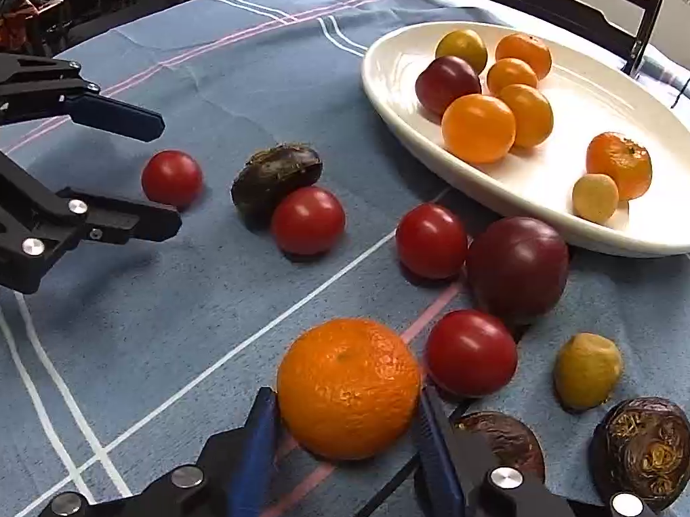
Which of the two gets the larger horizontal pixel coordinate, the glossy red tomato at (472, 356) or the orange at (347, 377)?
the glossy red tomato

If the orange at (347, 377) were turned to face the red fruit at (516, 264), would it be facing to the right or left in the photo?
right

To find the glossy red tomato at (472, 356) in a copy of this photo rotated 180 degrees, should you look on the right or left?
left

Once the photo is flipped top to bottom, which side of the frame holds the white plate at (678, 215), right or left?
right

